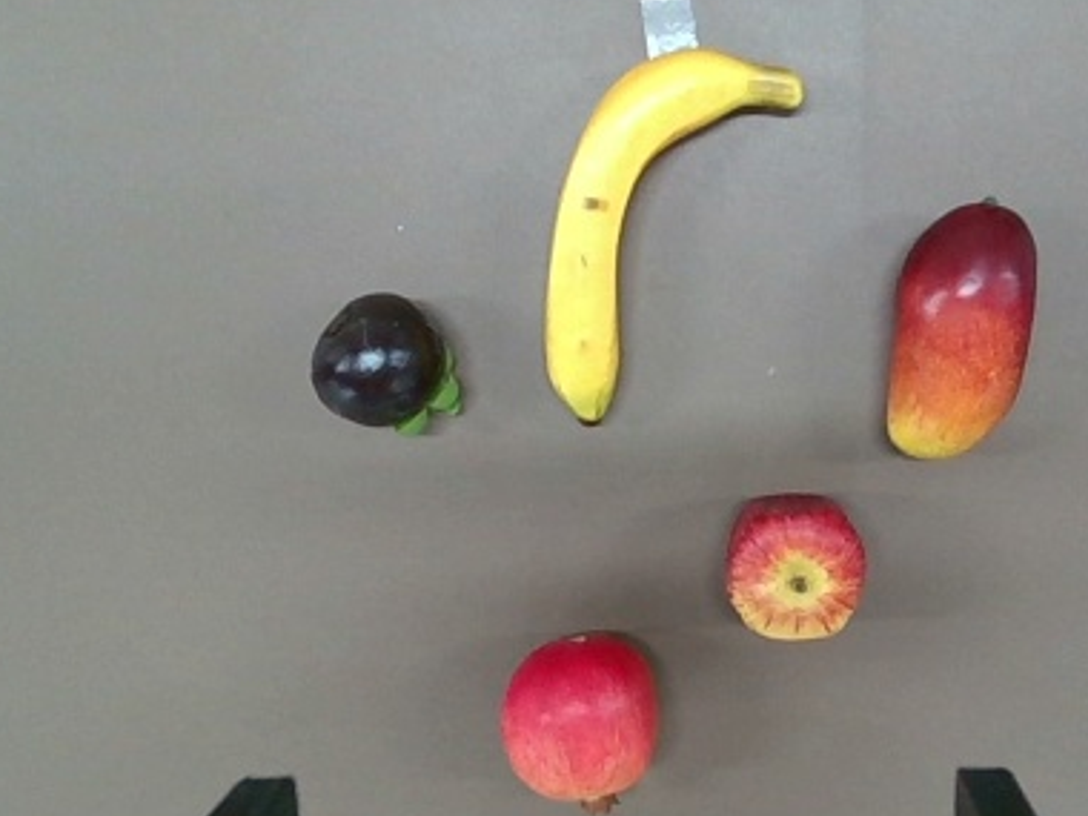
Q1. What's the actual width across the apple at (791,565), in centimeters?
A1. 6.4

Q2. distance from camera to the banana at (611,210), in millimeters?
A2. 509

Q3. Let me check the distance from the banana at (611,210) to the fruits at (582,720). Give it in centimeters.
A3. 23.5

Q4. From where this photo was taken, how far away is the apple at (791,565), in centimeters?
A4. 50.1

